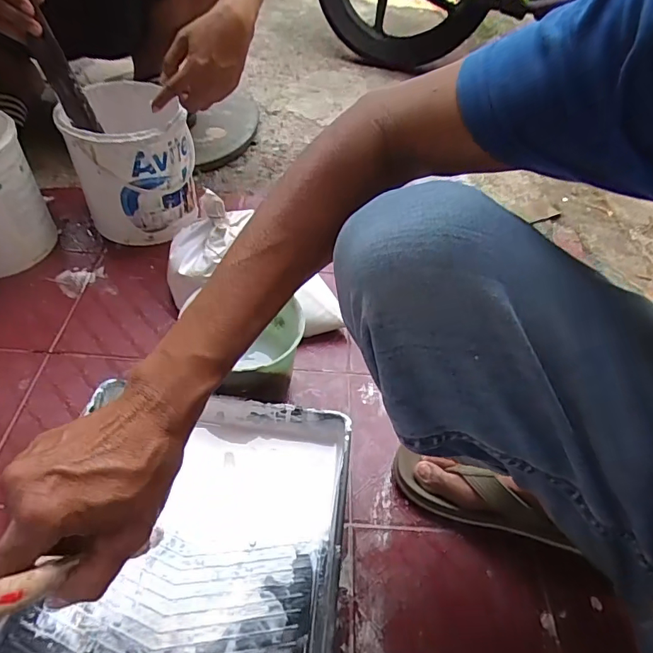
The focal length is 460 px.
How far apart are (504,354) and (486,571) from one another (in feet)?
1.19

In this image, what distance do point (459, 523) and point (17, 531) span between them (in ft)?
1.43

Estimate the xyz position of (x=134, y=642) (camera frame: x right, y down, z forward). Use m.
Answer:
(-0.152, 0.250, 0.365)

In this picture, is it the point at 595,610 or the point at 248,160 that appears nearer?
the point at 595,610

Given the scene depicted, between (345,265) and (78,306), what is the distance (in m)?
0.57

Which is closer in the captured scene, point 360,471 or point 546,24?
point 546,24

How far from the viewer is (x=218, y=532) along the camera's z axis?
442 mm

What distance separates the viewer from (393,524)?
1.670ft

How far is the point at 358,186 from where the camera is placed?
287mm

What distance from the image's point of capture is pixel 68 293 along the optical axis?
68.9cm

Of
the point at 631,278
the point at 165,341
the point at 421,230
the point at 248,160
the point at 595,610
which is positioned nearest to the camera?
the point at 421,230

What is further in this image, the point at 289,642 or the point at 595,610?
the point at 595,610

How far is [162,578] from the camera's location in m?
0.41

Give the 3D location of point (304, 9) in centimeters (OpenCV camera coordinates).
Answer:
(-8.8, -124.9, 182.2)

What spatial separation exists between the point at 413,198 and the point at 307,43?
5.161 ft

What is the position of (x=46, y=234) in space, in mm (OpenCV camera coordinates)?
(-442, -145, 731)

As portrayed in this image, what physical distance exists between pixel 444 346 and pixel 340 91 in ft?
4.30

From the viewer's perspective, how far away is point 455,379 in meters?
0.24

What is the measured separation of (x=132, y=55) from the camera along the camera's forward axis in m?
1.10

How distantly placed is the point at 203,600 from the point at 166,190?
564 mm

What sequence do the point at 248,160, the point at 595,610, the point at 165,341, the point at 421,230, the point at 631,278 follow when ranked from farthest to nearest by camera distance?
the point at 248,160 > the point at 631,278 > the point at 595,610 > the point at 165,341 > the point at 421,230

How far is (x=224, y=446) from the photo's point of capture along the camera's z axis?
1.634 feet

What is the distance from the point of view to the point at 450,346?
0.23 m
